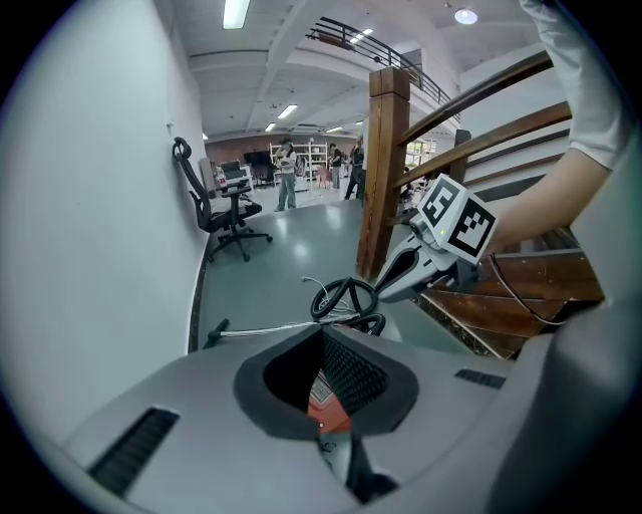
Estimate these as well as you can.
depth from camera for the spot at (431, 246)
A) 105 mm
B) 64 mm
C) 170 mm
C
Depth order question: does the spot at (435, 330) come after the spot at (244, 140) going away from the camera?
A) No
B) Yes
A
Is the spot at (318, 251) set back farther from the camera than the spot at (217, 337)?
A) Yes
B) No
A
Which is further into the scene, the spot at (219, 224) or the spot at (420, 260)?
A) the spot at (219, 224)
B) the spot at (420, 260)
A
